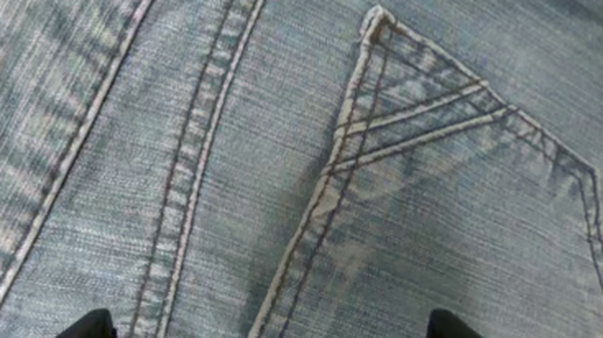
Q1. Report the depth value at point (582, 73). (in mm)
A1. Approximately 206 mm.

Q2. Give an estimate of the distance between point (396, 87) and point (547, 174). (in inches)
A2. Approximately 2.9 in.

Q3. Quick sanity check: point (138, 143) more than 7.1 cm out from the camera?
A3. Yes.

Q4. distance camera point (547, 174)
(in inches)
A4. Approximately 8.2 in.

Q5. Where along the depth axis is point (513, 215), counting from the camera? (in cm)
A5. Approximately 20.6 cm.

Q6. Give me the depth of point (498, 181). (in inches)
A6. Approximately 8.0 in.

